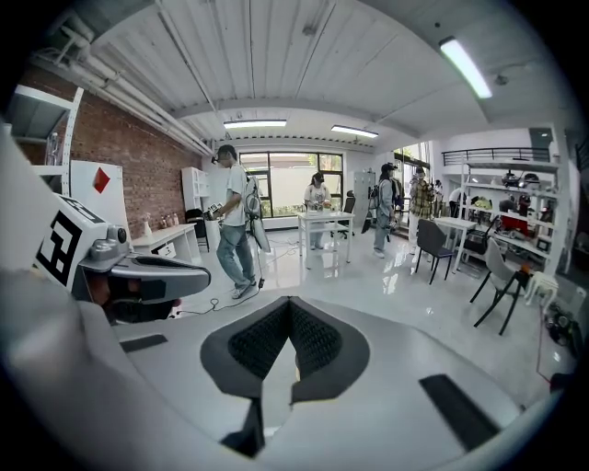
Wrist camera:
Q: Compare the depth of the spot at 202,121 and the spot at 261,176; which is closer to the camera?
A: The spot at 202,121
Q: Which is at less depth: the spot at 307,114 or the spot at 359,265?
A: The spot at 359,265
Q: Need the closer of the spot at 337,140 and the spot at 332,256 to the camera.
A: The spot at 332,256
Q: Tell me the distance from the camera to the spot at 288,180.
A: ~14.7 ft
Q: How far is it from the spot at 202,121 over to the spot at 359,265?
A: ~13.8 ft
